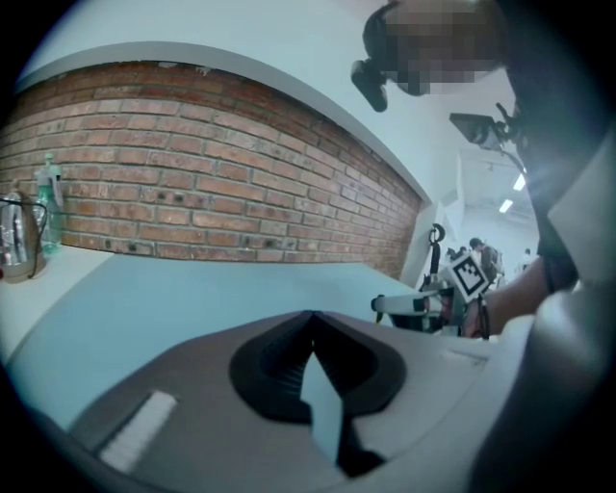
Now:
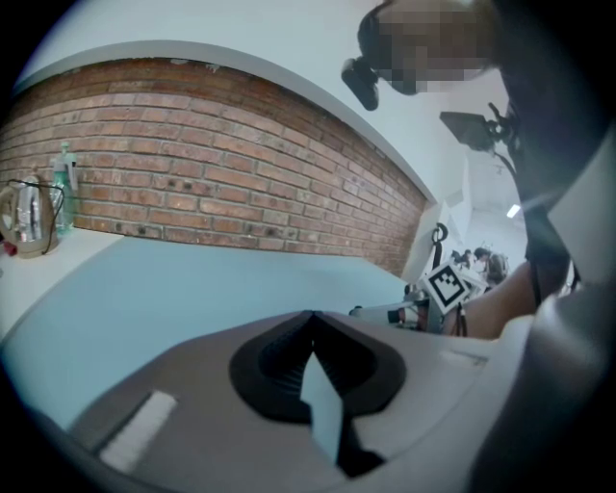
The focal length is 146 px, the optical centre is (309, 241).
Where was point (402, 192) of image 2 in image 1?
[398, 194]
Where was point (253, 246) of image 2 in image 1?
[251, 259]
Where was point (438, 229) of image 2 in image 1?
[435, 230]
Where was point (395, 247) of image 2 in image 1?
[393, 250]
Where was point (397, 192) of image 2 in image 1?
[393, 194]
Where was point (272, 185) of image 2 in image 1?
[269, 194]
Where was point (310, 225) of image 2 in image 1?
[309, 234]
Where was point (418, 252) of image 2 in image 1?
[415, 253]
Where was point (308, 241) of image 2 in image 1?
[308, 250]
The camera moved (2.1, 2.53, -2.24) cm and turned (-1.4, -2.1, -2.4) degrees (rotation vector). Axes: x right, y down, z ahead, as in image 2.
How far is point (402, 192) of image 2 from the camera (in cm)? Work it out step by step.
Match in image 1: (398, 194)
Lens distortion: too large to triangulate
Depth by eye: about 98.4 cm
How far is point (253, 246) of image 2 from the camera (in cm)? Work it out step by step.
Match in image 1: (251, 259)
Lens distortion: small
With the camera's turn undone = (251, 259) rotated by (1.4, 2.1, 2.4) degrees = (257, 253)
Parallax in y = 253 - 246 = 7 px, too small to triangulate
Depth by eye: about 56.8 cm
